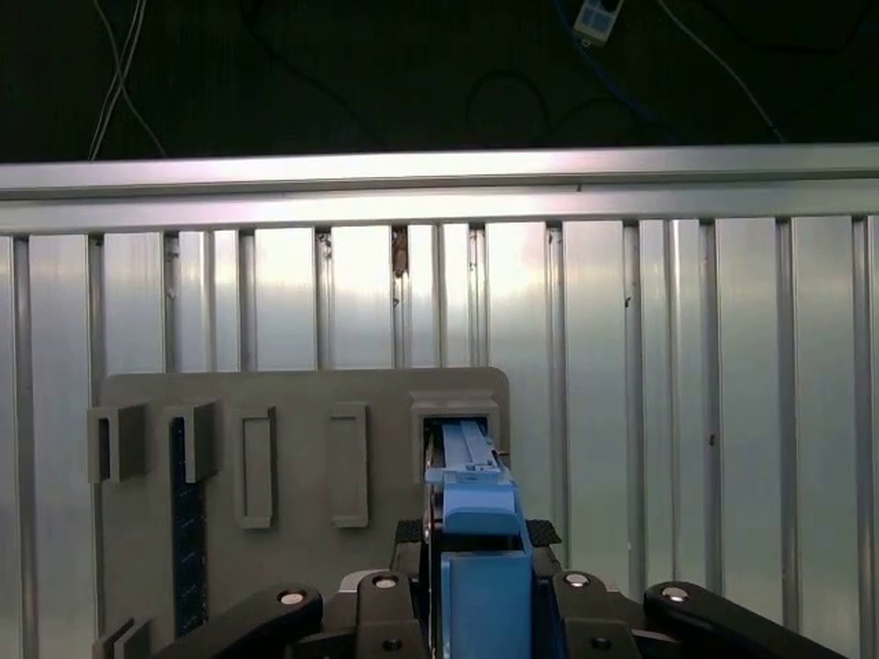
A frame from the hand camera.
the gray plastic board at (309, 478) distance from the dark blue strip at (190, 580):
7.3 cm
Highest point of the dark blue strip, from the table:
3.1 cm
